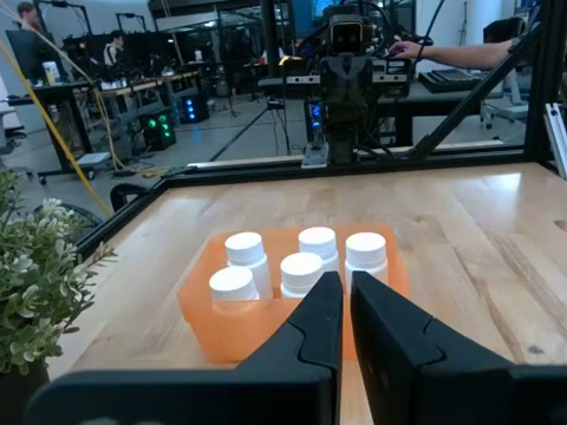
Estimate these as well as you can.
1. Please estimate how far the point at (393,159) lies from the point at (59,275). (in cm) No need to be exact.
62 cm.
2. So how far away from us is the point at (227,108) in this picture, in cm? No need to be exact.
439 cm.
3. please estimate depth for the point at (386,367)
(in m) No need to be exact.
0.07 m.
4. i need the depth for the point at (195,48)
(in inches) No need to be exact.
166 in.
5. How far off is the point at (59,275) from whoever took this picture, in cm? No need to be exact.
23 cm.
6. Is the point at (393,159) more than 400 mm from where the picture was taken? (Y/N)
Y.
